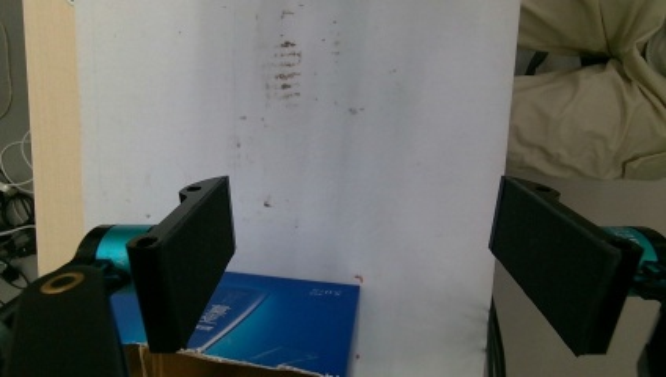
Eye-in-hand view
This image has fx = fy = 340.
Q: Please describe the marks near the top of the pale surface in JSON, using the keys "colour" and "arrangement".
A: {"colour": "dark brown", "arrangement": "short, roughly horizontal streaks stacked in a column"}
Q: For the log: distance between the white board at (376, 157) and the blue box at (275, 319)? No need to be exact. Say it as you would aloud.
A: nineteen centimetres
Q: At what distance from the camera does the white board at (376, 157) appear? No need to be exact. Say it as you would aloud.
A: thirty-seven centimetres
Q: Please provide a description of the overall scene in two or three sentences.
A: Two black gripper fingers with teal fittings extend over a pale surface, beneath which a strip of light wood is visible on the left. A blue box with an exposed brown cardboard edge lies near the bottom of the view. Cables are visible at the far left, and beige fabric, apparently clothing, appears at the upper right.
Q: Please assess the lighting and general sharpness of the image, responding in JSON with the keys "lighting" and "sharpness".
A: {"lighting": "soft and somewhat dim", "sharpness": "moderate, with some softness in fine detail"}
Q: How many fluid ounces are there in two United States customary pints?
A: Two United States customary pints contain 32 fluid ounces.
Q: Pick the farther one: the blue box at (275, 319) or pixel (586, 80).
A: pixel (586, 80)
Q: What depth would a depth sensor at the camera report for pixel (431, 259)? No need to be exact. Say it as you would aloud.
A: thirty-eight centimetres
